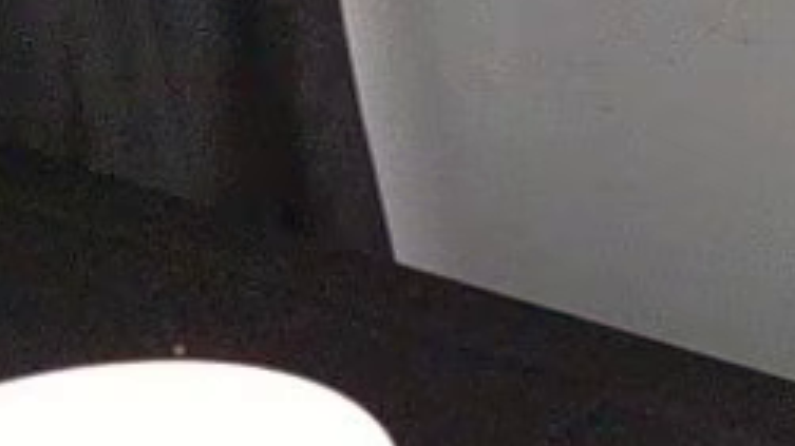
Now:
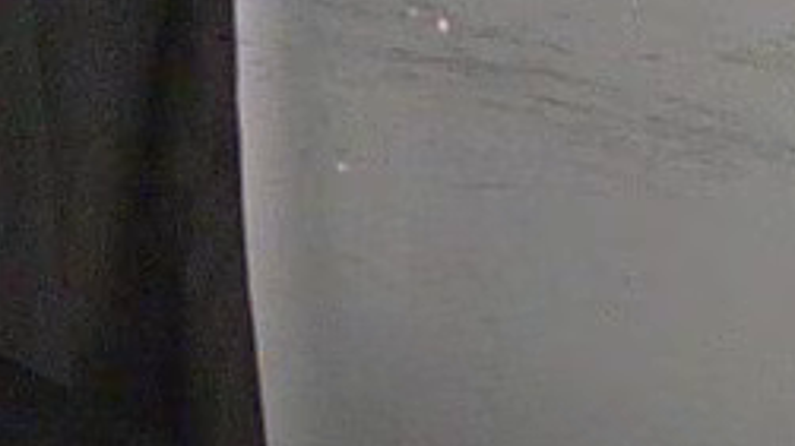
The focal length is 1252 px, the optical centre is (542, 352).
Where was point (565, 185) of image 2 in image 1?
out of view
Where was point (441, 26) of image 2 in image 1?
out of view
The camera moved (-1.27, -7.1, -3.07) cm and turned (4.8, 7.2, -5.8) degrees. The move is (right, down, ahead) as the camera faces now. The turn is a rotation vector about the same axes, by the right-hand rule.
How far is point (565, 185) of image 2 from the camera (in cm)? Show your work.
Same point in image 1: out of view, so can't triangulate
Estimated depth ≈ 81.0 cm
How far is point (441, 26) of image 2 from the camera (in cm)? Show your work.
Same point in image 1: out of view, so can't triangulate
Estimated depth ≈ 84.0 cm
